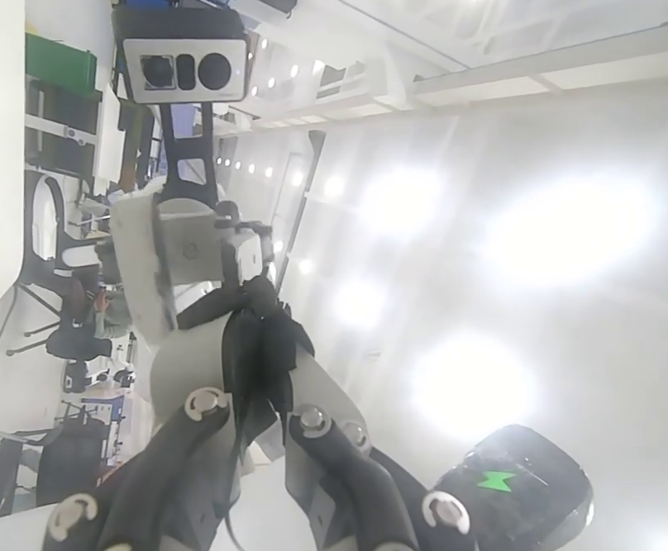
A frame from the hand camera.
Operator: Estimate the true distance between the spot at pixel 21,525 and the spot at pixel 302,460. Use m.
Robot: 0.438
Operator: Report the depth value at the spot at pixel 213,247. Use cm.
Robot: 19.7
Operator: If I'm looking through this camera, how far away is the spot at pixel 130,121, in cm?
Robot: 273.4
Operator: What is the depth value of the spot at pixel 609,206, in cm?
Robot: 457.5
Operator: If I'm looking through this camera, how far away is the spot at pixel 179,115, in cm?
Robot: 23.1
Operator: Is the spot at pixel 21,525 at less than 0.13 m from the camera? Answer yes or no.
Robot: no
